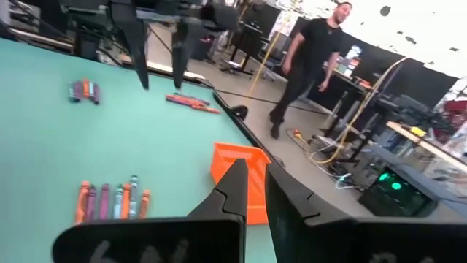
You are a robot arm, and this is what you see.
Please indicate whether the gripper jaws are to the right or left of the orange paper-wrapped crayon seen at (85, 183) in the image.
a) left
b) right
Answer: b
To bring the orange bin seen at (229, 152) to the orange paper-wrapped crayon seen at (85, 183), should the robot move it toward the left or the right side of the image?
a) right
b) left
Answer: b
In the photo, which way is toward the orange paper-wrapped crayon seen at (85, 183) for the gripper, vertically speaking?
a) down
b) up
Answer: a
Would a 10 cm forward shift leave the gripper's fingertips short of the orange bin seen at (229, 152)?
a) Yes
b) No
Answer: a
